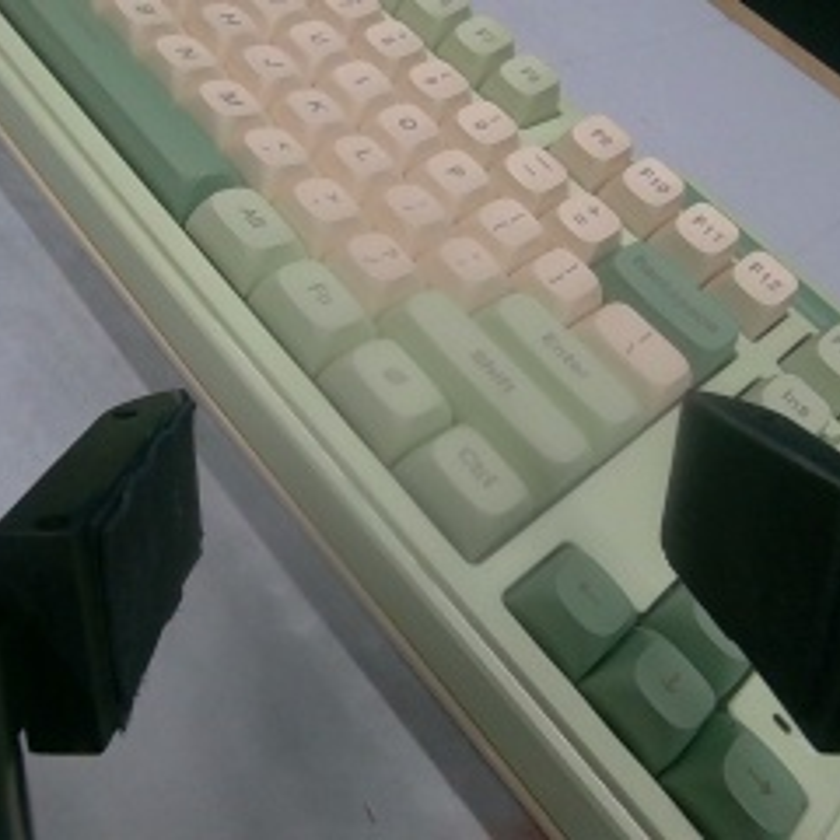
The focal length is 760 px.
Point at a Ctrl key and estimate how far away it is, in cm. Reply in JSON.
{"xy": [470, 491], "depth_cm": 13.6}
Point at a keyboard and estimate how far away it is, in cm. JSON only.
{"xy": [442, 288], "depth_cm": 16.7}
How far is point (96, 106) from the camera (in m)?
0.173
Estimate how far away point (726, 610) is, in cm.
8.9
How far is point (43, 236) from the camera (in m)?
0.177
